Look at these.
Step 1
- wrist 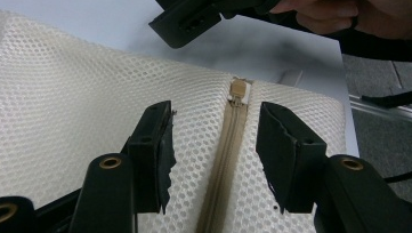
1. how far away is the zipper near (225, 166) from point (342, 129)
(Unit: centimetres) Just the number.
9.3
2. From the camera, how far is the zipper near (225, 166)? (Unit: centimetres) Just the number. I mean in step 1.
14.8
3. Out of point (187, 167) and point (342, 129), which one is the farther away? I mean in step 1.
point (342, 129)
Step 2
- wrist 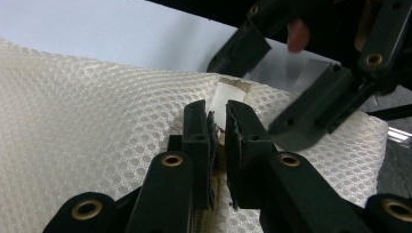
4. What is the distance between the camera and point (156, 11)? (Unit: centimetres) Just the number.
21.4
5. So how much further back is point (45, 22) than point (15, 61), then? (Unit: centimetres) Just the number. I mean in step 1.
5.5
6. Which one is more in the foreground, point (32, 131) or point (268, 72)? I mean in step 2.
point (32, 131)
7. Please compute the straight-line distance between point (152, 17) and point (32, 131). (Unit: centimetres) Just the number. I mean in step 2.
13.5
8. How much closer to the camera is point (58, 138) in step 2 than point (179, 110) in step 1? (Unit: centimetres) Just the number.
4.8
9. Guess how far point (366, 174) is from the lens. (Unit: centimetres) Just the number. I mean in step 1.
6.8
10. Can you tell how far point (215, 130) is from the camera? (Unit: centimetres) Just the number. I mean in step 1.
15.7
